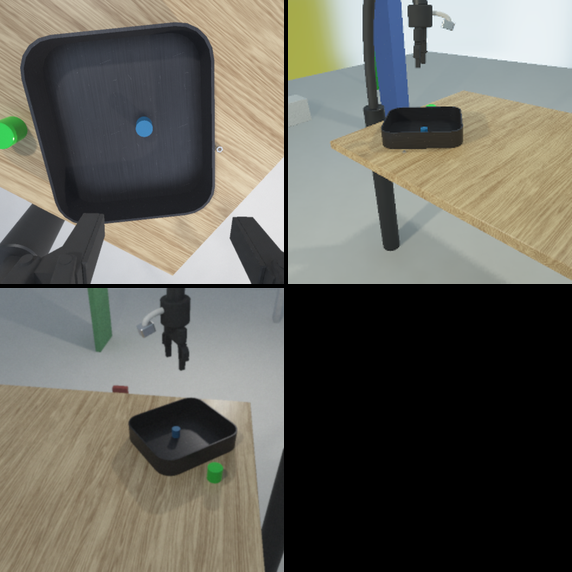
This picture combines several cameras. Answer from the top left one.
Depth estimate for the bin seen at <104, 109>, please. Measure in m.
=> 0.345 m
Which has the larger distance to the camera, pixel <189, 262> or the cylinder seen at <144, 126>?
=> pixel <189, 262>
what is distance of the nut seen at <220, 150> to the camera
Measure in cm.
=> 36.6 cm
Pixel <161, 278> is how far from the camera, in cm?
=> 146.2 cm
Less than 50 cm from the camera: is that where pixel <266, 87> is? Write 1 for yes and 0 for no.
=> 1
